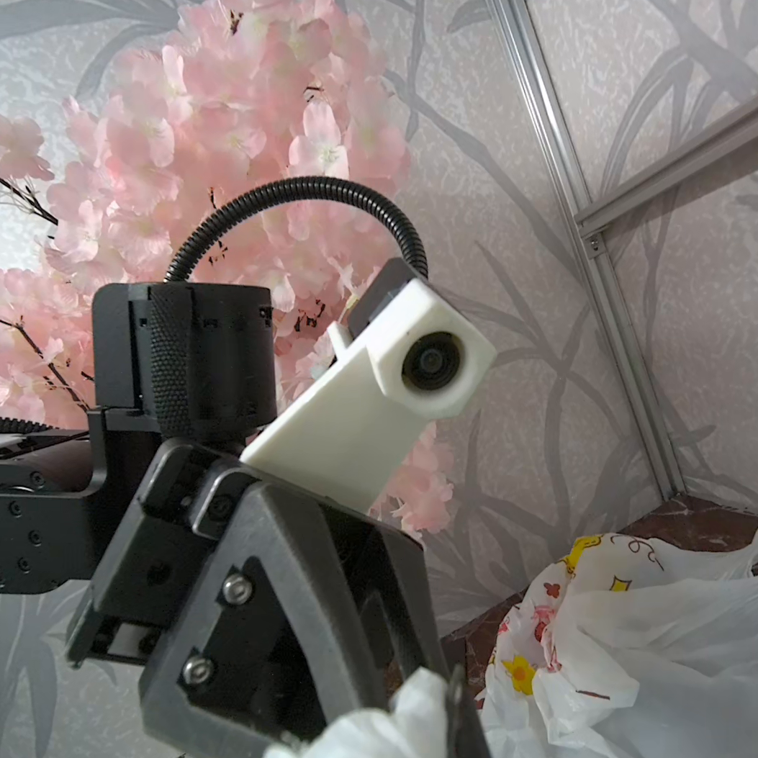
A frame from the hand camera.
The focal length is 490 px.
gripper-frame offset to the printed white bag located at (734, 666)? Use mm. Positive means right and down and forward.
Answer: (+224, +228, +193)
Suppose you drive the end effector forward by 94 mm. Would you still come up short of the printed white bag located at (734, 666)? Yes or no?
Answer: Yes.
